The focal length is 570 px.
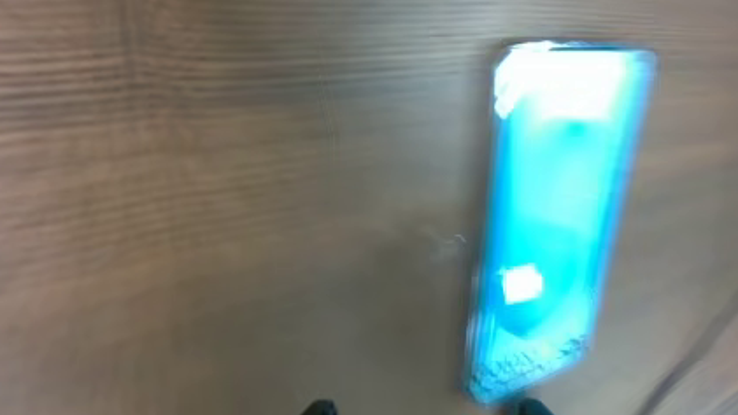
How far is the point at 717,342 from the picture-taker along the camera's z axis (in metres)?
0.391

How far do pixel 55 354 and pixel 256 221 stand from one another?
0.181 ft

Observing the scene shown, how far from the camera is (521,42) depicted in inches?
7.26

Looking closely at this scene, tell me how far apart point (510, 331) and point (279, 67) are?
0.460 feet

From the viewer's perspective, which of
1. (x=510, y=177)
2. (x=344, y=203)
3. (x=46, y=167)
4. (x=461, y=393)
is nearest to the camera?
(x=46, y=167)

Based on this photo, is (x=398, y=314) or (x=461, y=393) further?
(x=461, y=393)

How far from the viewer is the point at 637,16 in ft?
0.701

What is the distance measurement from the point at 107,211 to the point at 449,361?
0.455 feet

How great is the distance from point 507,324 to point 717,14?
0.172 m

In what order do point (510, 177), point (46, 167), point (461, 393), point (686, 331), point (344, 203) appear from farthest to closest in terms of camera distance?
point (686, 331) > point (461, 393) > point (510, 177) > point (344, 203) > point (46, 167)

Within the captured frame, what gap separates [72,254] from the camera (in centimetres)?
13.3

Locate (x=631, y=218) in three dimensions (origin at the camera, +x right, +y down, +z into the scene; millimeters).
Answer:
(127, 5, 262)

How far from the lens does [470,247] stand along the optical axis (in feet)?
0.672

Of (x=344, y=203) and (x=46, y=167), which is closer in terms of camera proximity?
(x=46, y=167)

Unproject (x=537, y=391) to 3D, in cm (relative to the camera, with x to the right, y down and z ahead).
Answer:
(8.2, 9.0, 26.6)

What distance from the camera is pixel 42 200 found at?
4.98 inches

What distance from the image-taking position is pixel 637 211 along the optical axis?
0.859 feet

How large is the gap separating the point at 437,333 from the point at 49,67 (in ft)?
0.483

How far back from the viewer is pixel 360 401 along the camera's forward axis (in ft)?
0.656

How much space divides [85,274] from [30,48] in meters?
0.050

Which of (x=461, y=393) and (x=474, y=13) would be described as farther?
(x=461, y=393)

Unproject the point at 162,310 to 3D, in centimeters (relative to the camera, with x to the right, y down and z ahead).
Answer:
(-5.2, 2.6, 14.9)

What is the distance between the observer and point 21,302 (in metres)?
0.131
